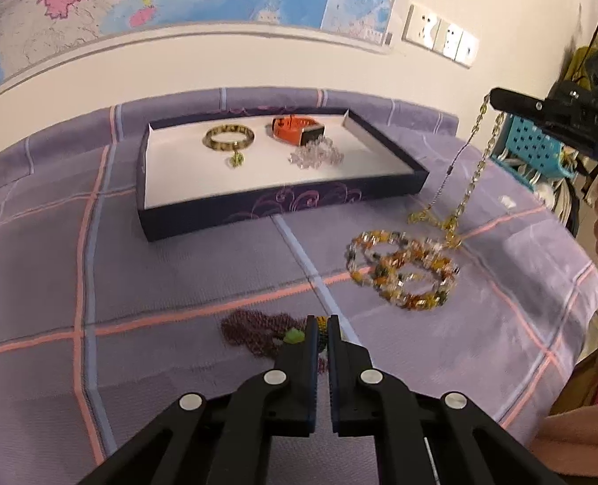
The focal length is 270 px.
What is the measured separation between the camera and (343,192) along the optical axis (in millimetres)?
249

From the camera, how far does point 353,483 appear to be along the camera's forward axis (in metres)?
0.097

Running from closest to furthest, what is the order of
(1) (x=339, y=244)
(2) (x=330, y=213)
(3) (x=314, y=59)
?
(1) (x=339, y=244) < (2) (x=330, y=213) < (3) (x=314, y=59)

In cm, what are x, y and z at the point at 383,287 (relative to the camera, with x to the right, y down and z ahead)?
(6.2, 3.3, 19.2)

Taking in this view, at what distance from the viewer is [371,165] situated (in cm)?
32.9

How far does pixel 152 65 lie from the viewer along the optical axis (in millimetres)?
292

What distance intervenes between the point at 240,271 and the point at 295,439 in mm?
116

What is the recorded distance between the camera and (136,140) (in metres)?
0.300

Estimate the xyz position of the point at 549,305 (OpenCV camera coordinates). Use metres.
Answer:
(0.277, 0.067, 0.200)

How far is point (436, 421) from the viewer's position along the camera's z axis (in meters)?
0.058

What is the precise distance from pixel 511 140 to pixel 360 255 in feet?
3.059

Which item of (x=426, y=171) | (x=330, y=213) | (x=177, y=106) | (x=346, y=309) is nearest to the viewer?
(x=346, y=309)

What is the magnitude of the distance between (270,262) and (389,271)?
92 mm

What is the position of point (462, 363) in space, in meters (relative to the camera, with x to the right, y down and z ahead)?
(0.115, 0.086, 0.153)

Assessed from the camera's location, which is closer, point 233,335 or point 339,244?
point 233,335

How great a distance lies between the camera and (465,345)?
164mm

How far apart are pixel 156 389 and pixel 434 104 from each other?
72.3cm

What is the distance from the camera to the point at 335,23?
0.345 m

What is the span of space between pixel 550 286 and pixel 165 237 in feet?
1.363

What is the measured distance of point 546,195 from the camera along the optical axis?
680 millimetres

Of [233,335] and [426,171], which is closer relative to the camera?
[233,335]

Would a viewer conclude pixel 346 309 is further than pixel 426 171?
No

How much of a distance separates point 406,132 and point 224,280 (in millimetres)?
432
